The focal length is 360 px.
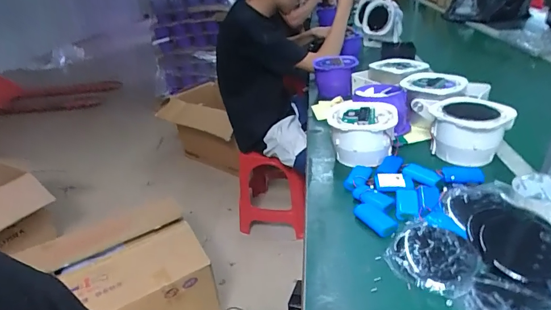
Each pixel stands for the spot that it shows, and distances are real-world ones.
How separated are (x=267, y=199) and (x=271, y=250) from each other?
1.707 ft

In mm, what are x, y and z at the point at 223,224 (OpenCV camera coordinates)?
(-260, 349, 1823)

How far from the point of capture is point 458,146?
0.74 meters

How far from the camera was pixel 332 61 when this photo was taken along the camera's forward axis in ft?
3.95

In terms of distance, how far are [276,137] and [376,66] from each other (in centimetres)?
50.7

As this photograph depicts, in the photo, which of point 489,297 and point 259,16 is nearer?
point 489,297

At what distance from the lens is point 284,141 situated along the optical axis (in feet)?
4.79

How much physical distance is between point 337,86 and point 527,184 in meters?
0.68

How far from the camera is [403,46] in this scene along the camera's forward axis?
143.8 centimetres

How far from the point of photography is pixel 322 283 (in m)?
0.50

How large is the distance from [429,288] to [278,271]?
1093mm

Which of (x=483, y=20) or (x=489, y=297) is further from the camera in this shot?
(x=483, y=20)

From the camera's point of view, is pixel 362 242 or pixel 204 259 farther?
pixel 204 259

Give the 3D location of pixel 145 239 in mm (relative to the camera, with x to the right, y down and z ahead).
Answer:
(-456, 298, 1278)

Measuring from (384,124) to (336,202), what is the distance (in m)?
0.19

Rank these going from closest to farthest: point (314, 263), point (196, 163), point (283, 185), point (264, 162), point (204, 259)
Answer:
1. point (314, 263)
2. point (204, 259)
3. point (264, 162)
4. point (283, 185)
5. point (196, 163)

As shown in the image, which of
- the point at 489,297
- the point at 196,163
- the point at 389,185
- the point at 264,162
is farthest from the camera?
the point at 196,163

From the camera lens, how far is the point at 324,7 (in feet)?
8.39

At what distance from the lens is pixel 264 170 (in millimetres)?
1995

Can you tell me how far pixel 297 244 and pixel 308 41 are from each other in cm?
90.4

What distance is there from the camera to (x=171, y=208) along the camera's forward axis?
195.6cm

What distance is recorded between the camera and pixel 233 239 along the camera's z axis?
1733 millimetres

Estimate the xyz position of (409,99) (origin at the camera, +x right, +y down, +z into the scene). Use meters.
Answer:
(0.327, -0.135, 0.887)
